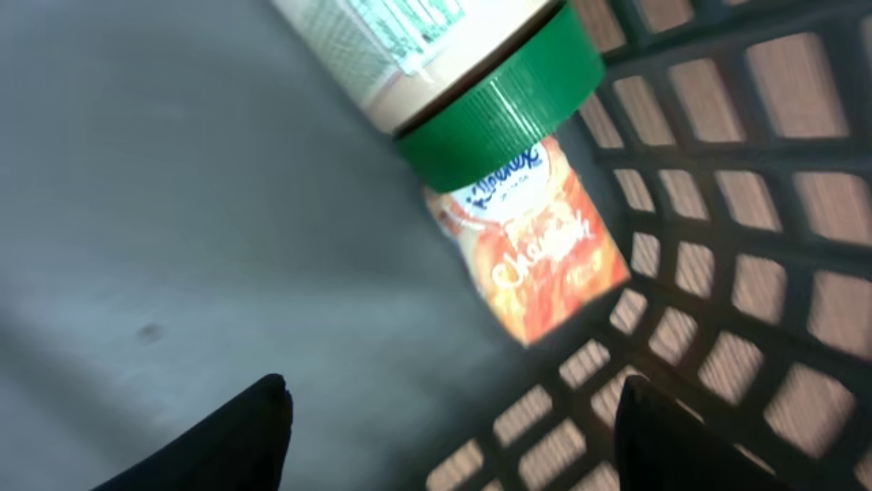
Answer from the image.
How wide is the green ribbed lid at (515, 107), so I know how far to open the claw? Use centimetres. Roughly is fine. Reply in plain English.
The green ribbed lid at (515, 107) is roughly 2 centimeters across.
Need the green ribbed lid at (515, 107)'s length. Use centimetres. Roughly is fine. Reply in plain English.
At its longest, the green ribbed lid at (515, 107) measures roughly 6 centimeters.
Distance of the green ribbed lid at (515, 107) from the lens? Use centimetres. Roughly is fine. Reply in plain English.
The z-distance from the camera to the green ribbed lid at (515, 107) is 11 centimeters.
